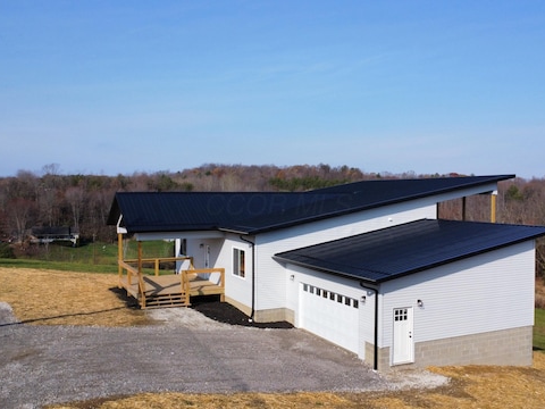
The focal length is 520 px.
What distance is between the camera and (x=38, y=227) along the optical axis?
63.4m

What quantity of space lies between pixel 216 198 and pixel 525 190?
62.2m

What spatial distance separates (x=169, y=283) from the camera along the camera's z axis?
65.7 ft

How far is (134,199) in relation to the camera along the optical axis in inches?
783

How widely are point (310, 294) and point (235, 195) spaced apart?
7.38 meters

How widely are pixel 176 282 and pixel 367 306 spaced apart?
384 inches

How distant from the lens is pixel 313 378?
1109 centimetres

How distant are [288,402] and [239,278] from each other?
8.39 metres

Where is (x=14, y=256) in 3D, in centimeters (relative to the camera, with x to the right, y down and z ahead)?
(-2334, 467, 4744)

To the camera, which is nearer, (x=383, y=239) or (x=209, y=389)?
(x=209, y=389)

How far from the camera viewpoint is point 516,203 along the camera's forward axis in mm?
58052

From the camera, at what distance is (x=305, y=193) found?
22842mm

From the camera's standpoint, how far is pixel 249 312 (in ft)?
54.8

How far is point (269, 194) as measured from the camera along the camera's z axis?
22300mm

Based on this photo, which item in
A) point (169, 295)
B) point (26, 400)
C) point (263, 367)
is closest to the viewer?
point (26, 400)

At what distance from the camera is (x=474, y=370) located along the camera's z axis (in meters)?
12.9

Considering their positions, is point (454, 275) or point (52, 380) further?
point (454, 275)

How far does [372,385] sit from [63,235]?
57527 mm

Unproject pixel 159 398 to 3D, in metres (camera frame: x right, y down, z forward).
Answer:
(-2.00, 3.42, 9.25)

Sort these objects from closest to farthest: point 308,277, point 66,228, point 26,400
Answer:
point 26,400, point 308,277, point 66,228

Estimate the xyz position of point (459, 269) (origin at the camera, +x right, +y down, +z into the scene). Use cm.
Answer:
(484, 169, 1345)

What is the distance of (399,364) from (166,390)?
572 centimetres
